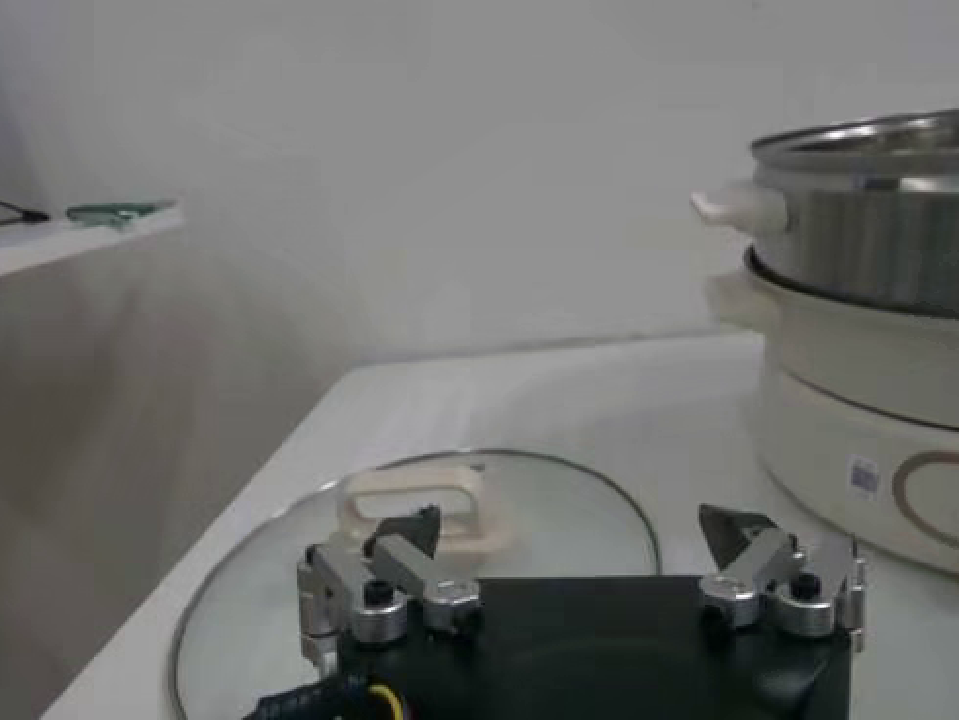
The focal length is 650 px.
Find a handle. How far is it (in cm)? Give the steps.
Pixel: (742, 206)
Endpoints: (693, 208), (787, 208)
Size in pixels = 787 - 693 = 94 px
Real size ~ 5.2 cm
Distance = focal length * real size / size in pixels = 650 * 5.2 / 94 = 36.0 cm
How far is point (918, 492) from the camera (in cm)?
32.1
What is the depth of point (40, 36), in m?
0.658
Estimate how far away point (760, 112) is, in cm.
63.7
